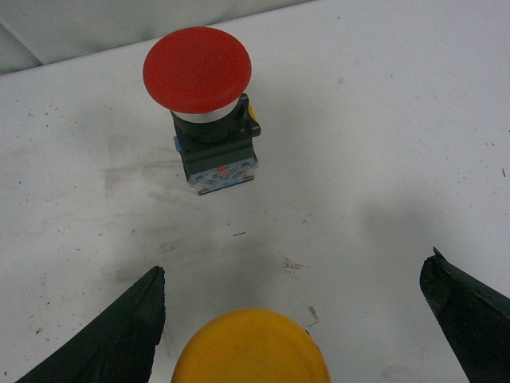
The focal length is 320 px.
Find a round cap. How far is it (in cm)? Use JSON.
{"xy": [197, 68], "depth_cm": 11.1}
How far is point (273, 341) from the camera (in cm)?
7.5
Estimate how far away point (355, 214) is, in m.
0.167
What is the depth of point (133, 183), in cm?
17.6
